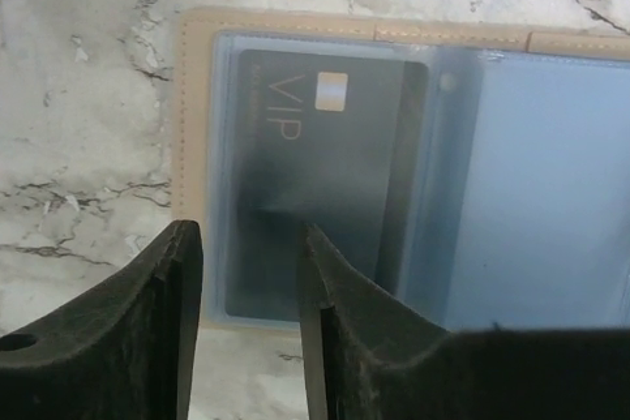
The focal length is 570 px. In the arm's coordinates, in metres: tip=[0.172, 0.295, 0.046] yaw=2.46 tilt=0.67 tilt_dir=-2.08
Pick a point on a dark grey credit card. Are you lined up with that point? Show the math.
Dark grey credit card: at (330, 108)
Where the gripper would land, going straight down: (264, 201)
Gap right in the picture ≈ 0.021 m
Gap up in the picture ≈ 0.030 m
Picture right, in the arm's axes = (cos(yaw), sin(yaw)) = (cos(2.46), sin(2.46)) = (-0.777, 0.630)
Picture up, in the arm's axes = (-sin(yaw), cos(yaw)) = (-0.630, -0.777)
Move = gap right * picture right + gap up * picture up = 0.021 * (-0.777, 0.630) + 0.030 * (-0.630, -0.777) = (-0.035, -0.010) m
Goal = tip + move = (0.172, 0.295) + (-0.035, -0.010) = (0.137, 0.285) m
Length of the move = sqrt((-0.035)^2 + (-0.010)^2) = 0.036 m
Lined up (within 0.02 m)? 0.036 >= 0.02, so no
